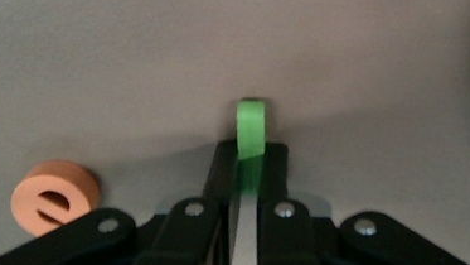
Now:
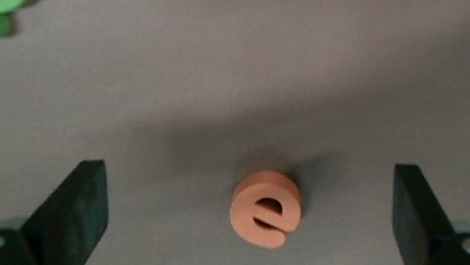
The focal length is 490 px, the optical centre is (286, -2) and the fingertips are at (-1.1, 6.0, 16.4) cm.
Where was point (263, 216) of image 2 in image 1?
[47, 209]
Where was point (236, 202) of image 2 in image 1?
[18, 191]
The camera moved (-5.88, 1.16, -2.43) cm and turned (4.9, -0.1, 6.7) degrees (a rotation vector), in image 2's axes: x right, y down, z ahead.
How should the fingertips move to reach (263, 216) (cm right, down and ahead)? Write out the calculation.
Same point in image 1: (47, 209)
Lens distortion: small
Without the rotation = (47, 209) rotated by (-4.9, 0.1, -6.7) degrees = (67, 289)
Disparity in x = 67 - 263 = -196 px
Pixels from centre = 67 - 286 = -219 px
Depth = (focal length × move right - pixels from centre × move ahead) / disparity = (490 × (-5.88) - (-219) × (-2.43)) / (-196) = (-2881.2 - 532.17) / (-196) = -3413.37 / (-196) = 17.4 cm
Right of the camera = (x - centre x) × depth / focal length = (263 - 286) × 17.4 / 490 = -0.8 cm
Down from the camera = (y - centre y) × depth / focal length = (216 - (-2)) × 17.4 / 490 = 7.7 cm
Offset = (right, down, depth) - fingertips = (-0.8, 7.7, 17.4) - (-1.1, 6.0, 16.4) = (0.3, 1.7, 1.0) cm
Between the fingers? no
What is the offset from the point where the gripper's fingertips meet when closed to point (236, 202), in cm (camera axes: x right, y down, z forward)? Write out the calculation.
Same point in image 1: (18, 191)
Lens distortion: small
Without the rotation = (18, 191) rotated by (-4.9, 0.1, -6.7) degrees = (36, 273)
Disparity in x = 36 - 236 = -200 px
Pixels from centre = 36 - 286 = -250 px
Depth = (focal length × move right - pixels from centre × move ahead) / disparity = (490 × (-5.88) - (-250) × (-2.43)) / (-200) = (-2881.2 - 607.5) / (-200) = -3488.7 / (-200) = 17.4 cm
Right of the camera = (x - centre x) × depth / focal length = (236 - 286) × 17.4 / 490 = -1.8 cm
Down from the camera = (y - centre y) × depth / focal length = (202 - (-2)) × 17.4 / 490 = 7.2 cm
Offset = (right, down, depth) - fingertips = (-1.8, 7.2, 17.4) - (-1.1, 6.0, 16.4) = (-0.7, 1.2, 1.0) cm
Between the fingers? maybe
